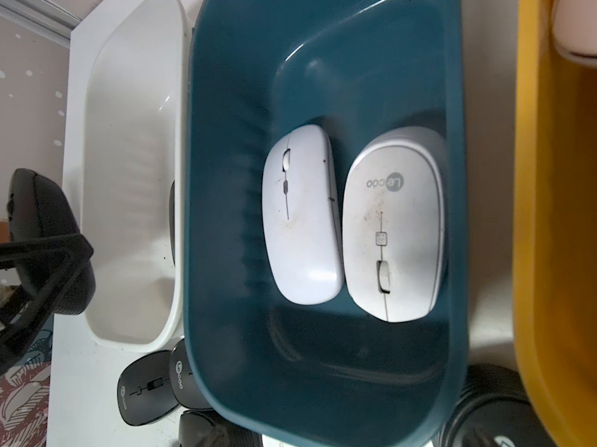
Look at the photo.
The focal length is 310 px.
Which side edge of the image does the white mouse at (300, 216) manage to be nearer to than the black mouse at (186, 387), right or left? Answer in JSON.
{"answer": "right"}
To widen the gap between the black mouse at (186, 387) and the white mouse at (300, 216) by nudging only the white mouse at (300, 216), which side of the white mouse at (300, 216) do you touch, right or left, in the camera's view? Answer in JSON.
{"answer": "left"}
